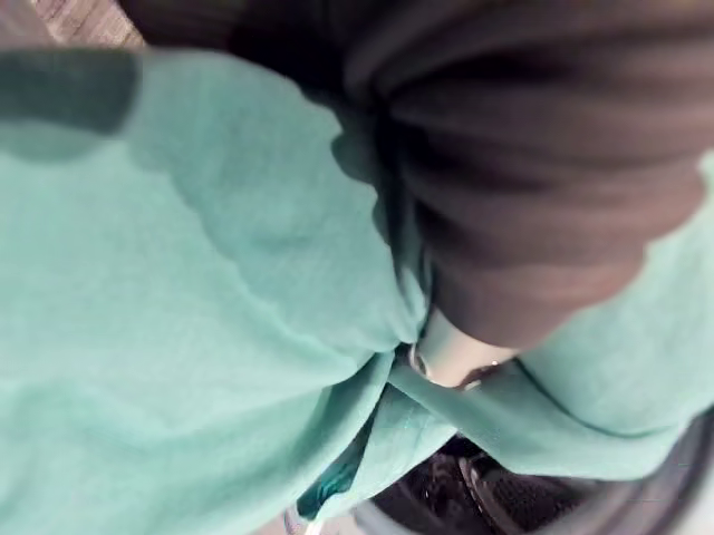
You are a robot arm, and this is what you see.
Which of the garment at 169,336 and the spot at 441,402 is at the greater distance from the camera? the spot at 441,402
For the spot at 595,397 and the spot at 344,196, which is farther from the camera? the spot at 595,397
How far is the spot at 441,402 from the garment at 169,336? 7.0 cm
Find the depth of the spot at 126,410. 6.4 cm
Looking at this photo, what's the depth of the spot at 282,292? 6.3 cm
Let me know the depth of the spot at 628,303. 7.7 cm
Calculate the distance from the spot at 307,314 to the spot at 282,292. 0.7 cm
How far into the scene is the spot at 307,314, counting from the camera? 6.5 cm
